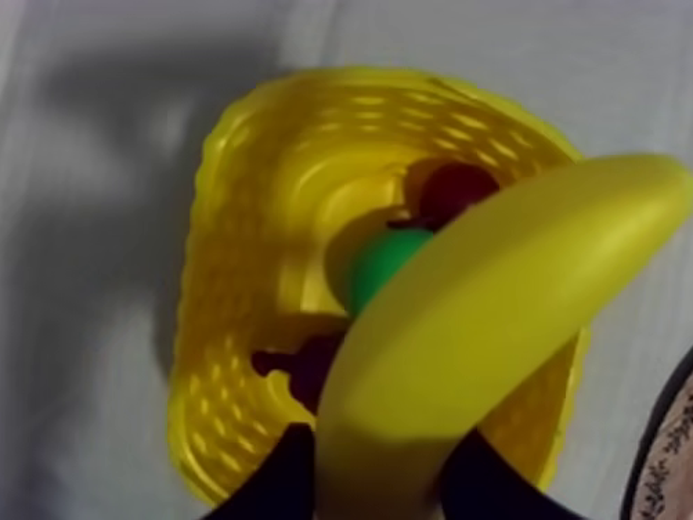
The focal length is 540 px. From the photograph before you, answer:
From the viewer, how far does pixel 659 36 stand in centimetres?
32.4

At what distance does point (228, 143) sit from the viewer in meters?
0.223

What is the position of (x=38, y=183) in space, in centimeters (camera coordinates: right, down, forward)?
(-22.7, -5.7, 34.4)

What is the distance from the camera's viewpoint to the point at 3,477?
0.361m

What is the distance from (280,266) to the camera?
0.316 meters

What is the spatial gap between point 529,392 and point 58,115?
0.361 meters

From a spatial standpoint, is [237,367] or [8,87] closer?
[237,367]

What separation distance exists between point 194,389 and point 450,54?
0.256 metres

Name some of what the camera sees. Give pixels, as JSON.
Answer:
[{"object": "banana", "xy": [497, 304]}]

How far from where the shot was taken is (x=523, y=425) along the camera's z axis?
10.35 inches

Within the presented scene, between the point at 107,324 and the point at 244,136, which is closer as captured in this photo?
the point at 244,136

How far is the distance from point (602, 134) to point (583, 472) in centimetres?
24.8

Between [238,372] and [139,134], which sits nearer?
[238,372]

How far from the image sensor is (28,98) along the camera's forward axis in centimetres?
33.9

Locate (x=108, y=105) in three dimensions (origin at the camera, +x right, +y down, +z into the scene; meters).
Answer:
(-0.167, -0.108, 0.338)

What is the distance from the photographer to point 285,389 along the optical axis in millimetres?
313

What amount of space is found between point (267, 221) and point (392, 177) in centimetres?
7.8

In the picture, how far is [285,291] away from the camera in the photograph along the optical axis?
319 millimetres
